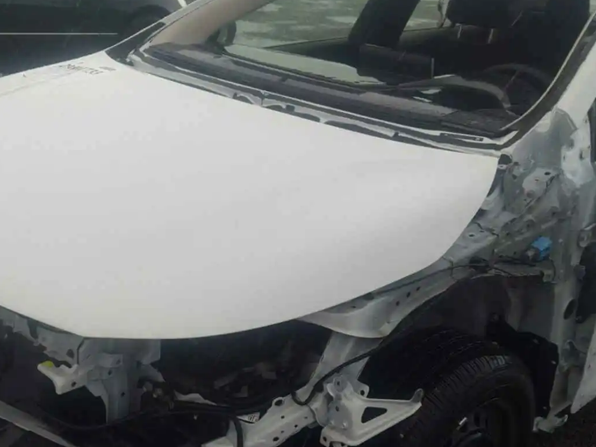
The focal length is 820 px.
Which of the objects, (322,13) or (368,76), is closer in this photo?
(368,76)

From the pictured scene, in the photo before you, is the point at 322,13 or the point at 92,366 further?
the point at 322,13

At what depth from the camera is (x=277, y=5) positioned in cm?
352

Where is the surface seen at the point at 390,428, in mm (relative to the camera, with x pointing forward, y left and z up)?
(1944, -220, -492)

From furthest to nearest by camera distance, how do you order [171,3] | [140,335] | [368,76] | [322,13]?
1. [171,3]
2. [322,13]
3. [368,76]
4. [140,335]

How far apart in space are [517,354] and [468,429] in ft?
1.38

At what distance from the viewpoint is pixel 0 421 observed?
1.79 m

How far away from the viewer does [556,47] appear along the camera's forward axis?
9.45 feet

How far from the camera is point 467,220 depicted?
2036mm

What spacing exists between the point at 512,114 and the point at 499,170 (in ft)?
1.13

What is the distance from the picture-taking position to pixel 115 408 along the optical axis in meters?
1.75

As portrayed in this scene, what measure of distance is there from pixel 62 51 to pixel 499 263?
224 inches

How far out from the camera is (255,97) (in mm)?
2662

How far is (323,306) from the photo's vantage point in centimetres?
177

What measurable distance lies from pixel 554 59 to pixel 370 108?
702 millimetres

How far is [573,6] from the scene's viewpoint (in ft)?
9.60

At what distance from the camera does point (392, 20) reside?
3700mm

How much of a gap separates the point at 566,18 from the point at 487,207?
1.13 m

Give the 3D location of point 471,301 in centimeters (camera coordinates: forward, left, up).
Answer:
(239, -50, -23)

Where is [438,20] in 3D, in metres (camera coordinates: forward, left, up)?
(3.44, -0.56, 0.82)

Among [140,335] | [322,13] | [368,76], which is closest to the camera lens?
[140,335]

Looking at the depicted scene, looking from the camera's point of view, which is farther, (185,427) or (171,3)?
(171,3)

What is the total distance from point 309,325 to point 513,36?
170 centimetres
